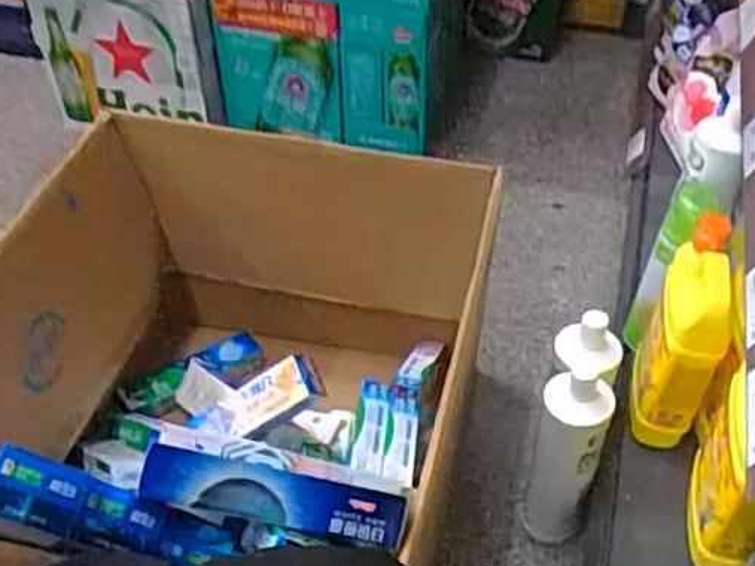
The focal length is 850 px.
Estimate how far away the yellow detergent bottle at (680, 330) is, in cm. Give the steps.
Opposite edges: (729, 219), (645, 446)
Actual span: about 26.9 cm
Span in the image = sqrt((729 - 645)^2 + (446 - 219)^2) = 242 px
Depth = focal length * actual span / span in the image = 850 * 26.9 / 242 = 94.5 cm
